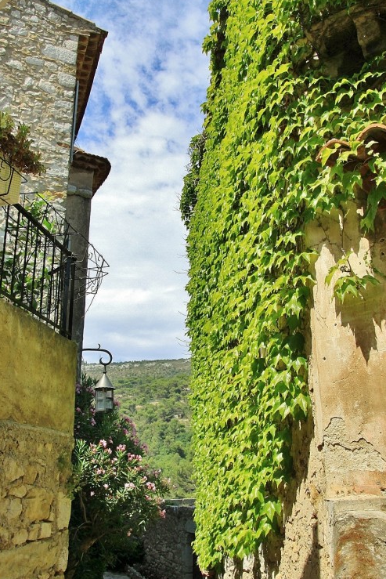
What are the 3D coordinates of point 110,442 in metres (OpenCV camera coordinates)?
(-1.43, 2.65, 9.99)

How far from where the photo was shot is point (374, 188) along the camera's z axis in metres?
3.59

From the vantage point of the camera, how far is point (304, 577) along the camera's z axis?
12.5ft

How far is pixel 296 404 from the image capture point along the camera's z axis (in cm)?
391

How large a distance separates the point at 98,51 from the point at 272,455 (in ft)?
27.5

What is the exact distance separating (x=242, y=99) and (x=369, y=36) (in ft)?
5.15

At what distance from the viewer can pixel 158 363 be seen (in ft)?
125

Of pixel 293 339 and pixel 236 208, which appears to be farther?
pixel 236 208

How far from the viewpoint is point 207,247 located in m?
7.73

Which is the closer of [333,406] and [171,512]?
[333,406]

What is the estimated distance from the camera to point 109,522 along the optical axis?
30.4ft

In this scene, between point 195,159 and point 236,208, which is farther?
point 195,159

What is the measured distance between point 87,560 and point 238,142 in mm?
8062

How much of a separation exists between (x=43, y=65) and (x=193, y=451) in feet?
21.4

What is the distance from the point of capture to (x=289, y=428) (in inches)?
164

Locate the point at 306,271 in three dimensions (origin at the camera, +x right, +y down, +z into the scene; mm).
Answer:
(793, -124, 4053)

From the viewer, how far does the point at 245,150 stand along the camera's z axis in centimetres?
530

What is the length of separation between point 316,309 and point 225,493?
113 inches

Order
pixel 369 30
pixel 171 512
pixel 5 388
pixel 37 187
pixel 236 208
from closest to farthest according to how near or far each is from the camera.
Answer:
1. pixel 5 388
2. pixel 369 30
3. pixel 236 208
4. pixel 37 187
5. pixel 171 512

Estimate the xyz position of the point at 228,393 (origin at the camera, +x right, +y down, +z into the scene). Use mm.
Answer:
(378, 1118, 6183)

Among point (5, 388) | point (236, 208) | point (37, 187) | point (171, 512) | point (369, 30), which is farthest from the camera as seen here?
point (171, 512)

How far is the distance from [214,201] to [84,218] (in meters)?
5.50

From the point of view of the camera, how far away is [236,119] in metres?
5.78
